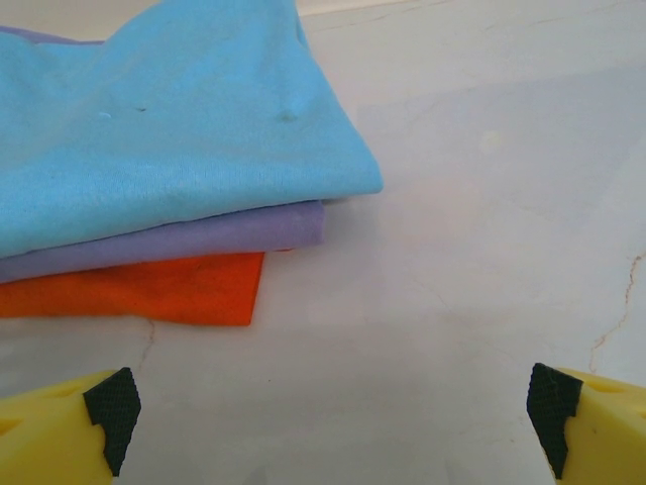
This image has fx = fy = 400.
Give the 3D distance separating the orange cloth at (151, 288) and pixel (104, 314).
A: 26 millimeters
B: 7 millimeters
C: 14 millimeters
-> A
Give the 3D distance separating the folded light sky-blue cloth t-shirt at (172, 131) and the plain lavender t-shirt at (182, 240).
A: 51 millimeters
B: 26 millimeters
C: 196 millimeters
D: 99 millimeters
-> A
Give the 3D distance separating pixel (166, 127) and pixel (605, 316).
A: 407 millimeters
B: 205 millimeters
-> B
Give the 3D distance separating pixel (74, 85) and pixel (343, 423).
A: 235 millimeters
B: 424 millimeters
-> A
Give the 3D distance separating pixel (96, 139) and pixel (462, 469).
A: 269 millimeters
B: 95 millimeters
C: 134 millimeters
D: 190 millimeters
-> D
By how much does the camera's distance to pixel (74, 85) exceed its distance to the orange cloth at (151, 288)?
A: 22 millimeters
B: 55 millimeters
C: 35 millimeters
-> B
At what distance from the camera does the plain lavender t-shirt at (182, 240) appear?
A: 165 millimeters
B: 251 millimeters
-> A
